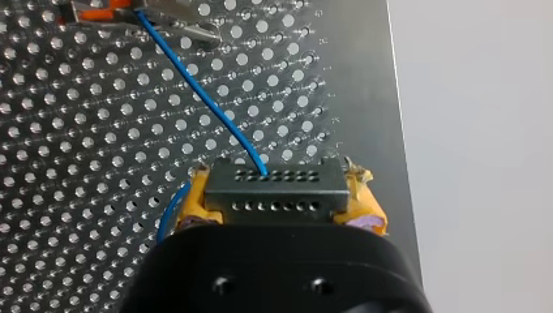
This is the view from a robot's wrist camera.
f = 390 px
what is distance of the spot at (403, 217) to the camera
32.6 centimeters.

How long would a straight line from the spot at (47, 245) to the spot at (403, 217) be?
31.5 centimeters.

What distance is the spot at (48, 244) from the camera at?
35.3 centimeters.

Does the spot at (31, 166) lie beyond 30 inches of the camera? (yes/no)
No.

